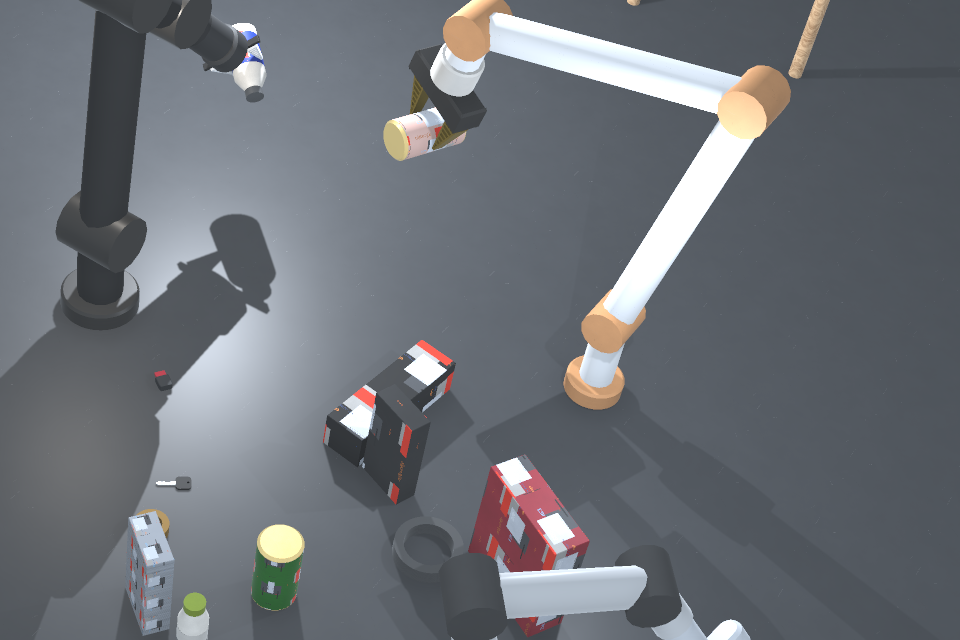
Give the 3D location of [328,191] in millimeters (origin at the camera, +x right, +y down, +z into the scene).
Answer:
(-272, -231, 3125)

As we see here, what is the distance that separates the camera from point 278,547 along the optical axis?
2.41 m

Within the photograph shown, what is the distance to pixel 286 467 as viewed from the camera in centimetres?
266.5

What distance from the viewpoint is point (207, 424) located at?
8.852ft

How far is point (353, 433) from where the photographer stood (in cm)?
265.0

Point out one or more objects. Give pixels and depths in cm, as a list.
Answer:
- box (526,529): 243.0 cm
- key (178,483): 260.4 cm

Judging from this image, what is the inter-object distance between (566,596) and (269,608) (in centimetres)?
62.2

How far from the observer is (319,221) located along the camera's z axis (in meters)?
3.07

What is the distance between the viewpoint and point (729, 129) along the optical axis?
7.866 ft

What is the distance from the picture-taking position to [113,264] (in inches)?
106.19

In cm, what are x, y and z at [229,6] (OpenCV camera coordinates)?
(-49.9, -62.4, 346.2)

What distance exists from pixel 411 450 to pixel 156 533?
1.363 feet

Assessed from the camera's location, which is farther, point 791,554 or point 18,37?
point 18,37

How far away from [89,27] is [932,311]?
1.68 metres

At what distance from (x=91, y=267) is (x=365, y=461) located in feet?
1.74

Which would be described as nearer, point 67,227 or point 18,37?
point 67,227

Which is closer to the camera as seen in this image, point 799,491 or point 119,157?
point 119,157

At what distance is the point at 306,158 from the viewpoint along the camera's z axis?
317.8 centimetres
